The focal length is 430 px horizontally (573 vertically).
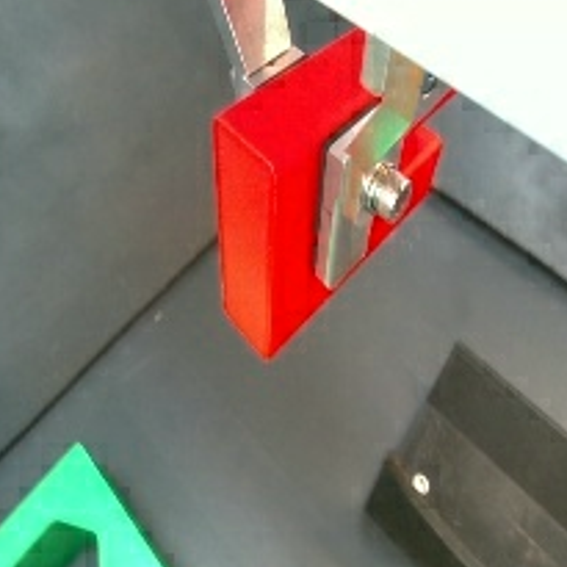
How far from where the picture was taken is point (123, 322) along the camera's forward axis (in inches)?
13.73

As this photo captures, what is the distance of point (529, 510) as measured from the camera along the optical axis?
0.282 m

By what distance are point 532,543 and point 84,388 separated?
0.327m

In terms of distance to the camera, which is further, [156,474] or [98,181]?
[98,181]

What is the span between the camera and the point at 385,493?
0.251 metres

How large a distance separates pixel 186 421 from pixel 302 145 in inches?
9.61

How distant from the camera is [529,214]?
376 mm

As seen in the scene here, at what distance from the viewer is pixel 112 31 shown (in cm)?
33.9

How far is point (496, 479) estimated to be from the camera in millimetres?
291

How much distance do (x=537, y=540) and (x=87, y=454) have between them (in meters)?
0.288

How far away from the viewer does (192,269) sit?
38.3 centimetres

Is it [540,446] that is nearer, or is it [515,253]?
[540,446]

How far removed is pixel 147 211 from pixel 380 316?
0.203 meters

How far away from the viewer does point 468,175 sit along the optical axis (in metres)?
0.399

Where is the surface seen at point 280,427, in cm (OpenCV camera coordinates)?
(-0.2, 8.0, 31.7)

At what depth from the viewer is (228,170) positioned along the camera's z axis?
0.121m

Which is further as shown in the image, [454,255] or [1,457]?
[454,255]

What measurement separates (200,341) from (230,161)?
246 millimetres

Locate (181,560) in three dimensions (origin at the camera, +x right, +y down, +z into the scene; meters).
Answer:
(-0.067, 0.136, 0.275)

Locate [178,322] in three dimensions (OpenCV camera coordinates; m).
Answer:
(-0.088, 0.024, 0.359)

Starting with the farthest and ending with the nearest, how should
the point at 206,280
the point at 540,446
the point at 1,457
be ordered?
the point at 206,280, the point at 1,457, the point at 540,446

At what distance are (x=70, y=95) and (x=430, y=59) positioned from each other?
31.6 centimetres

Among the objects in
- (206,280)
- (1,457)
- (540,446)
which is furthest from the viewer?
(206,280)
